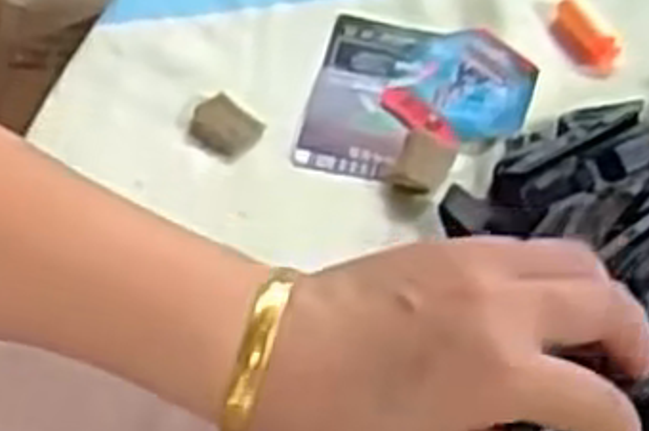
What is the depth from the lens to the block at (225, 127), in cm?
56.5
